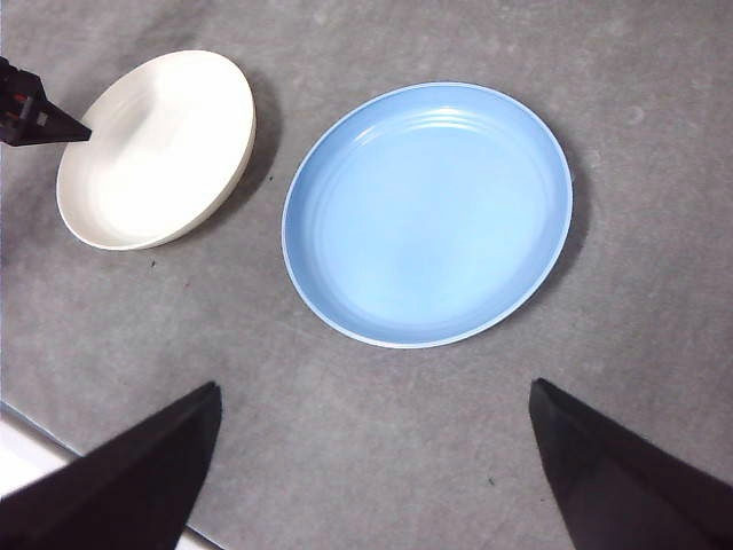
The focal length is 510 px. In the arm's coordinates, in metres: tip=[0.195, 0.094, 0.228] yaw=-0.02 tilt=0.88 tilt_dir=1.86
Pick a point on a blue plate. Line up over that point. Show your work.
Blue plate: pixel (426, 217)
Spot straight below the gripper: (498, 474)
Offset right in the image ≈ -0.031 m
Offset up in the image ≈ 0.170 m
Image right, in the arm's axes = (cos(yaw), sin(yaw)) = (cos(-0.02), sin(-0.02)) = (1.000, -0.020)
Image up, in the arm's axes = (-sin(yaw), cos(yaw)) = (0.020, 1.000)
Move = offset right · image right + offset up · image up = -0.031 · (1.000, -0.020) + 0.170 · (0.020, 1.000) = (-0.028, 0.171) m
Goal = tip + move = (0.195, 0.094) + (-0.028, 0.171) = (0.167, 0.265) m
Length of the move = √((-0.028)² + 0.171²) = 0.173 m
Already lined up (within 0.02 m)? 0.173 ≥ 0.02, so no
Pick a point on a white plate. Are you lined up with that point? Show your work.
White plate: pixel (166, 154)
Spot straight below the gripper: (498, 474)
Offset right in the image ≈ -0.263 m
Offset up in the image ≈ 0.273 m
Image right, in the arm's axes = (cos(yaw), sin(yaw)) = (cos(-0.02), sin(-0.02)) = (1.000, -0.020)
Image up, in the arm's axes = (-sin(yaw), cos(yaw)) = (0.020, 1.000)
Move = offset right · image right + offset up · image up = -0.263 · (1.000, -0.020) + 0.273 · (0.020, 1.000) = (-0.258, 0.278) m
Goal = tip + move = (0.195, 0.094) + (-0.258, 0.278) = (-0.063, 0.372) m
Length of the move = √((-0.258)² + 0.278²) = 0.379 m
Lined up (within 0.02 m)? 0.379 ≥ 0.02, so no
